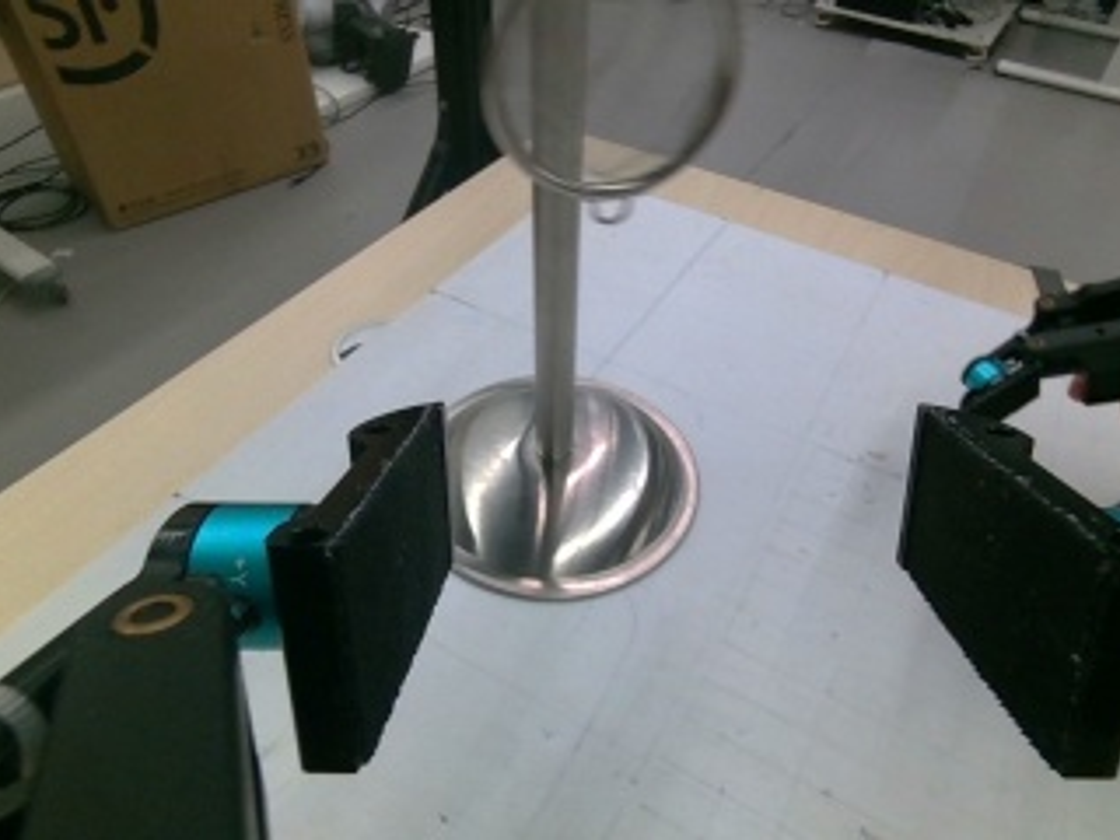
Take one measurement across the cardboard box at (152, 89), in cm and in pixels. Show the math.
Physical size: about 53.2 cm
Edge pixels: (42, 117), (304, 52)
Apparent size = sqrt((304 - 42)^2 + (117 - 52)^2) = 270 px
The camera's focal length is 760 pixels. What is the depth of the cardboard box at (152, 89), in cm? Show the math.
Distance = focal length * physical size / apparent size = 760 * 53.2 / 270 = 149.7 cm
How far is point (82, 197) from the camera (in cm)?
169.9
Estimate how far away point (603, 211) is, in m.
0.582
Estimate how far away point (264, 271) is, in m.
1.556
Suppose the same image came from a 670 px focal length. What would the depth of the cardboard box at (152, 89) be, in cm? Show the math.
Distance = focal length * physical size / apparent size = 670 * 53.2 / 270 = 132.0 cm
